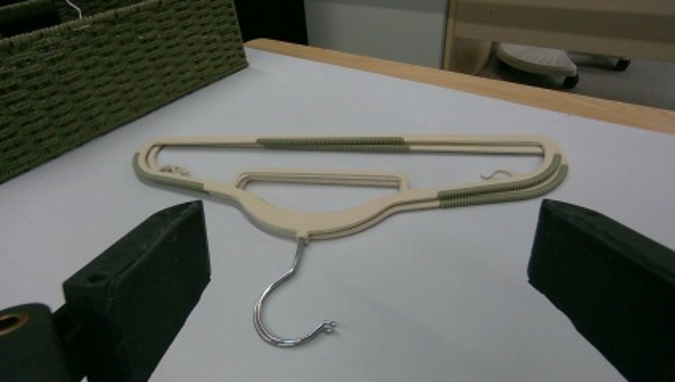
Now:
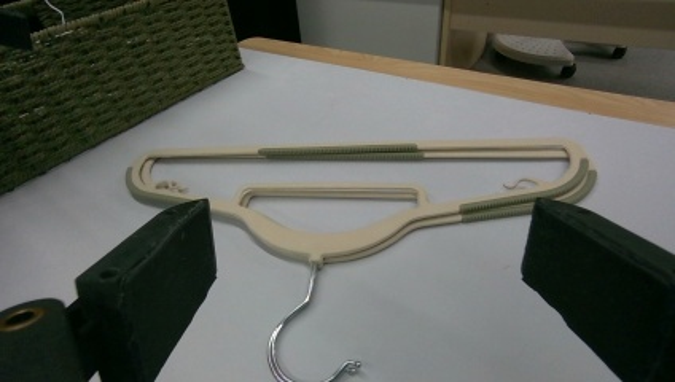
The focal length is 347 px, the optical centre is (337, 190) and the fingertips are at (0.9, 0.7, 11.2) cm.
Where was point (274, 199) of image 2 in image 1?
[269, 184]
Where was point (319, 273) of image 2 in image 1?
[305, 248]
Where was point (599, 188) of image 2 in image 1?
[569, 180]
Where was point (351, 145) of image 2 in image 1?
[342, 137]
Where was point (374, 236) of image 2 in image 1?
[358, 217]
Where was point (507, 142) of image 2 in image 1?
[487, 137]
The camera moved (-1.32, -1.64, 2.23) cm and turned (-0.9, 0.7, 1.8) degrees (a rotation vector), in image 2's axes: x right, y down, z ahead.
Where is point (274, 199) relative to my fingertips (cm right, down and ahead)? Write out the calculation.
In image 1: (269, 184)
Lens distortion: small
Without the rotation = (269, 184) rotated by (0.9, -0.7, -1.8) degrees = (264, 181)
Parallax in y = 181 - 199 = -18 px
Pixels from centre = 181 - 190 = -9 px
Depth = (focal length * move down - pixels from centre * move ahead) / parallax = (347 * (-1.64) - (-9) * 2.23) / (-18) = (-569.08 - (-20.07)) / (-18) = -549.01 / (-18) = 30.5 cm
Right of the camera = (x - centre x) * depth / focal length = (274 - 337) * 30.5 / 347 = -5.5 cm
Down from the camera = (y - centre y) * depth / focal length = (199 - 190) * 30.5 / 347 = 0.8 cm
From the fingertips = (right, down, depth) - fingertips = (-5.5, 0.8, 30.5) - (0.9, 0.7, 11.2) = (-6.4, 0.1, 19.3) cm
Would closing now pinch that exact spot? no
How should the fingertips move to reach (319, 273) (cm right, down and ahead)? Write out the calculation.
In image 1: (305, 248)
Lens distortion: small
Without the rotation = (305, 248) rotated by (0.9, -0.7, -1.8) degrees = (303, 244)
Parallax in y = 244 - 273 = -29 px
Pixels from centre = 244 - 190 = 54 px
Depth = (focal length * move down - pixels from centre * move ahead) / parallax = (347 * (-1.64) - 54 * 2.23) / (-29) = (-569.08 - 120.42) / (-29) = -689.5 / (-29) = 23.8 cm
Right of the camera = (x - centre x) * depth / focal length = (319 - 337) * 23.8 / 347 = -1.2 cm
Down from the camera = (y - centre y) * depth / focal length = (273 - 190) * 23.8 / 347 = 5.7 cm
From the fingertips = (right, down, depth) - fingertips = (-1.2, 5.7, 23.8) - (0.9, 0.7, 11.2) = (-2.1, 5.0, 12.6) cm
Would closing now pinch that exact spot? no
